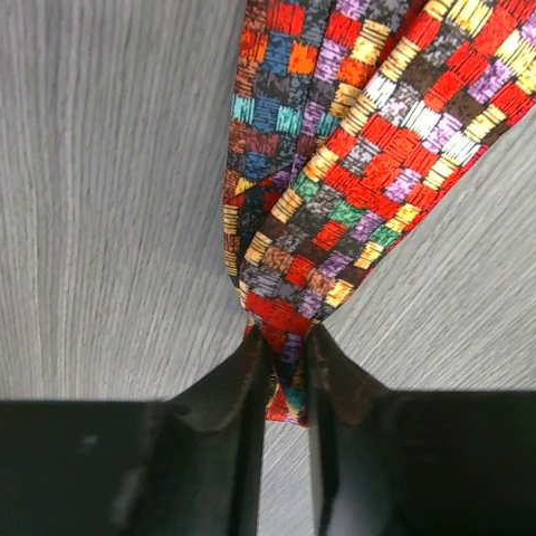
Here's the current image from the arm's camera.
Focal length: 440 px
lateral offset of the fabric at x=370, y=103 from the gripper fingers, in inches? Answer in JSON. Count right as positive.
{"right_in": 0.7}
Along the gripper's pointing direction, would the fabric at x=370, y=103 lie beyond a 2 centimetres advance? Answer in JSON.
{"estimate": false}
